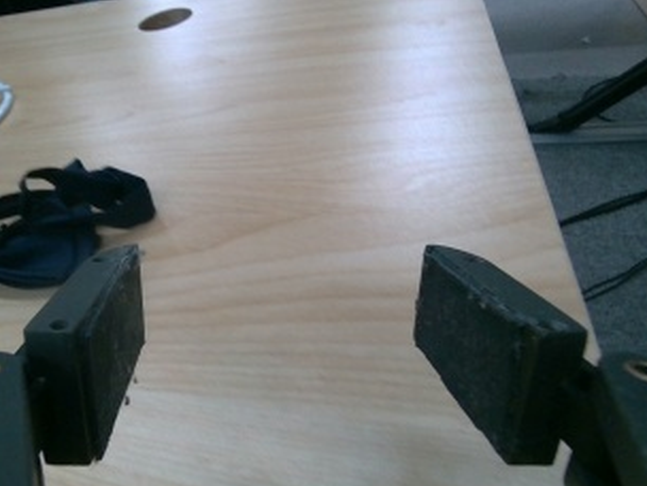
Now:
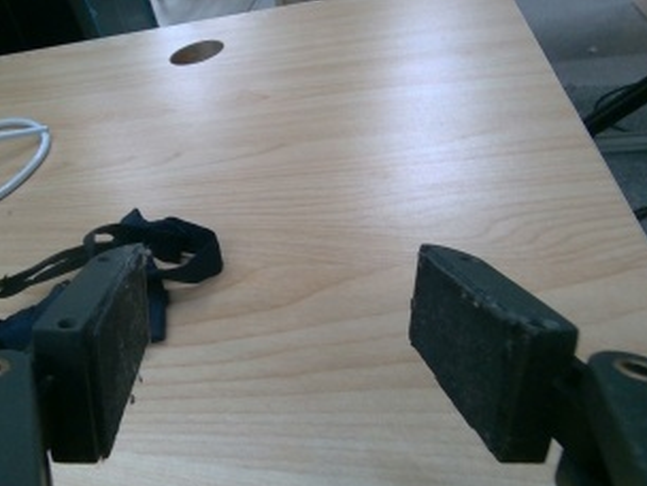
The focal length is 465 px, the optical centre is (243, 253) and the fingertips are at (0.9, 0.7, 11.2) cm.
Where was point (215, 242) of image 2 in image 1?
[146, 190]
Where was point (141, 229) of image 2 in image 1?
[81, 178]
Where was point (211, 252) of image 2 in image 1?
[142, 199]
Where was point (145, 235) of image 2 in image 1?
[84, 184]
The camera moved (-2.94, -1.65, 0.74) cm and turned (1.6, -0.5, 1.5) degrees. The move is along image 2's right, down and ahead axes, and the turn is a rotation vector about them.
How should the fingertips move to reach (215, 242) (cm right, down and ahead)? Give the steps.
Match in image 1: (146, 190)
Lens distortion: small
Corrected for the turn = (146, 190) rotated by (-1.6, 0.5, -1.5) degrees = (149, 206)
Shift in x = 149 - 215 = -66 px
Pixels from centre = 149 - 243 = -94 px
Depth = (focal length * move right - pixels from centre * move ahead) / shift = (465 * (-2.94) - (-94) * 0.74) / (-66) = (-1367.1 - (-69.56)) / (-66) = -1297.54 / (-66) = 19.7 cm
Right of the camera = (x - centre x) * depth / focal length = (215 - 243) * 19.7 / 465 = -1.2 cm
Down from the camera = (y - centre y) * depth / focal length = (242 - 253) * 19.7 / 465 = -0.5 cm
Offset = (right, down, depth) - fingertips = (-1.2, -0.5, 19.7) - (0.9, 0.7, 11.2) = (-2.1, -1.2, 8.5) cm
Between the fingers? no
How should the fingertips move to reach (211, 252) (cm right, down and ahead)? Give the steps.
Match in image 1: (142, 199)
Lens distortion: small
Corrected for the turn = (142, 199) rotated by (-1.6, 0.5, -1.5) degrees = (145, 215)
Shift in x = 145 - 211 = -66 px
Pixels from centre = 145 - 243 = -98 px
Depth = (focal length * move right - pixels from centre * move ahead) / shift = (465 * (-2.94) - (-98) * 0.74) / (-66) = (-1367.1 - (-72.52)) / (-66) = -1294.58 / (-66) = 19.6 cm
Right of the camera = (x - centre x) * depth / focal length = (211 - 243) * 19.6 / 465 = -1.3 cm
Down from the camera = (y - centre y) * depth / focal length = (252 - 253) * 19.6 / 465 = 0.0 cm
Offset = (right, down, depth) - fingertips = (-1.3, 0.0, 19.6) - (0.9, 0.7, 11.2) = (-2.2, -0.7, 8.4) cm
Between the fingers? no
